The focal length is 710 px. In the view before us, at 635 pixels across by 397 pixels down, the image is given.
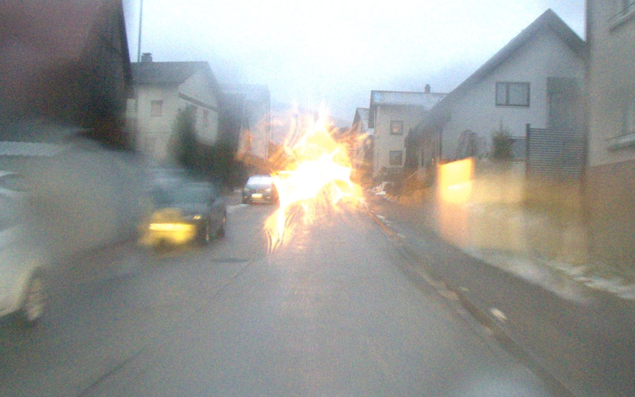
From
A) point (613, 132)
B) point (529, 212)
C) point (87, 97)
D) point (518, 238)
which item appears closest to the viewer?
point (613, 132)

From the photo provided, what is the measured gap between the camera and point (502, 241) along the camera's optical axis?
51.9ft

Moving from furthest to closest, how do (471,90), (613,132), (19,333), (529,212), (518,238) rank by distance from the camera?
(471,90) > (529,212) > (518,238) > (613,132) > (19,333)

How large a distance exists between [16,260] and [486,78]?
108 ft

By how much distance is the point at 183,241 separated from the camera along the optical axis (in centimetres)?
1586

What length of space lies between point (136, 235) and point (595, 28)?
10922 mm

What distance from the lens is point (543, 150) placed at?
20451 mm

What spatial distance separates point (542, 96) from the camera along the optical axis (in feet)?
122

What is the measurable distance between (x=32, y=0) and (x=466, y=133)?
73.9 ft

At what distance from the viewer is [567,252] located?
12.3 meters

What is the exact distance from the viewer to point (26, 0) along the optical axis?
870 inches

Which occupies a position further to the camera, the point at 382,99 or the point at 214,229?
the point at 382,99

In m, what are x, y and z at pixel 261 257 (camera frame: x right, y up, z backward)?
(-1.08, -1.09, -13.97)

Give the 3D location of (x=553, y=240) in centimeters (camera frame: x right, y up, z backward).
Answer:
(507, -86, -1511)

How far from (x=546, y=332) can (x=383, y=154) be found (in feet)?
204

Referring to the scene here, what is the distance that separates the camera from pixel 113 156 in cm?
2696

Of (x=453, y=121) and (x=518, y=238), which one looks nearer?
(x=518, y=238)

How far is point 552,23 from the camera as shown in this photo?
121 feet

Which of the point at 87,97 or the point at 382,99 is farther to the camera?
the point at 382,99

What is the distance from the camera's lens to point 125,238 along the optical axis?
17322 mm

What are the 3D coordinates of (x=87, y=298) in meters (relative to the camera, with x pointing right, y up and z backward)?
(-2.92, -1.21, -9.32)

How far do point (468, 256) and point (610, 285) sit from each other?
3698mm

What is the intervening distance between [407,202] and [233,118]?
33.0 meters
